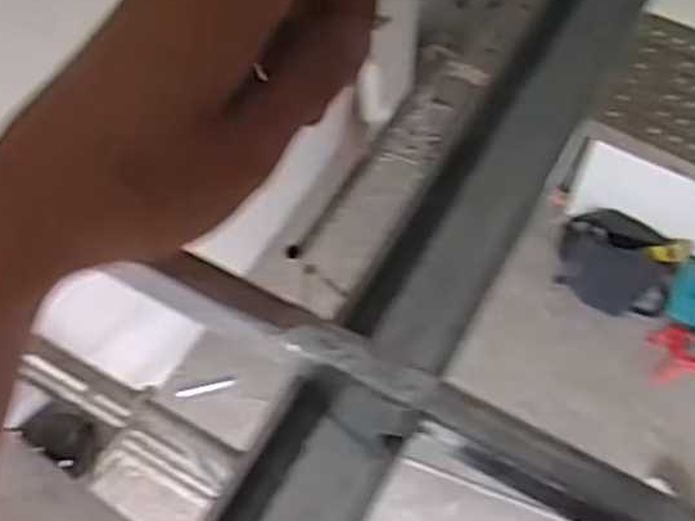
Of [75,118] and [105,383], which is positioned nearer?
[75,118]

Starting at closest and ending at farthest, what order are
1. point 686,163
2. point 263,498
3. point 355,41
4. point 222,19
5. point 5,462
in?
point 222,19 → point 355,41 → point 263,498 → point 5,462 → point 686,163

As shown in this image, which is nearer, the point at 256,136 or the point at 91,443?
the point at 256,136

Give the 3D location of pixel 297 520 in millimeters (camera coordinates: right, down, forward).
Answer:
(-18, 94, 298)

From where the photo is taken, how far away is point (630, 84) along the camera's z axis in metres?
1.921

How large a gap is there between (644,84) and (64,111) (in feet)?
6.173

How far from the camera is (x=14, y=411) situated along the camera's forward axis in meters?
1.487

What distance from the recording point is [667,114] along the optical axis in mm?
1883

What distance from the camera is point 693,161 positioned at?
1.885 metres

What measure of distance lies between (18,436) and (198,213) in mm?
1413

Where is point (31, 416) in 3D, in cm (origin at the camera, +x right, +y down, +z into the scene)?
(-57.4, 28.3, 150.1)

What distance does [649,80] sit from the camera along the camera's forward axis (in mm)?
1901

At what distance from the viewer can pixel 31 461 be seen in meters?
1.504

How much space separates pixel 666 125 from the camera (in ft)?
6.178

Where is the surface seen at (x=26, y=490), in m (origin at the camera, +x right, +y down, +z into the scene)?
(-0.581, 0.417, 1.497)

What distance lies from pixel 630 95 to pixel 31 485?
154.0 cm

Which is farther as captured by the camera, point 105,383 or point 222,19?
point 105,383

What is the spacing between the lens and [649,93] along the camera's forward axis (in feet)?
6.242

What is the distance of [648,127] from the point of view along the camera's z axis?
1.918 meters

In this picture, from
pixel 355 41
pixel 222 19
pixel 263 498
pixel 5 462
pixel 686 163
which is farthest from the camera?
pixel 686 163

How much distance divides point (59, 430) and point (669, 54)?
1.549 m

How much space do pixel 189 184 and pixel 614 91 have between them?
1.893 m
